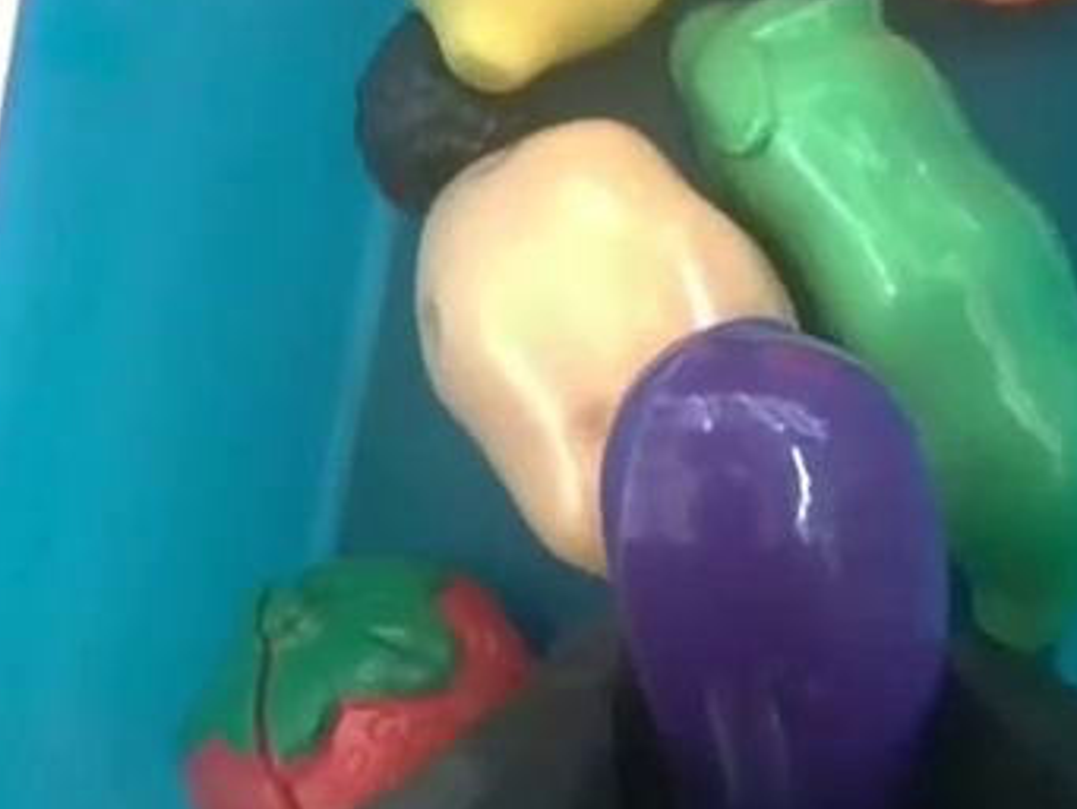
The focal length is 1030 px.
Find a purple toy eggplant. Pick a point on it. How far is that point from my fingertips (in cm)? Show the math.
Where the fingertips would meet: at (752, 666), depth ≈ 10.9 cm
Purple toy eggplant: at (772, 529), depth ≈ 7.8 cm
Forward = object depth - fingertip depth = 7.8 - 10.9 = -3.1 cm
Right of the fingertips ≈ -0.1 cm
Down from the fingertips ≈ -1.6 cm
Straight-line distance = √(forward² + right² + down²) = √((-3.1)² + (-0.1)² + (-1.6)²) = 3.5 cm
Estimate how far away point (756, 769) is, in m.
0.08
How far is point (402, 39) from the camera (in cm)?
13.4
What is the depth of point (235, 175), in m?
0.12
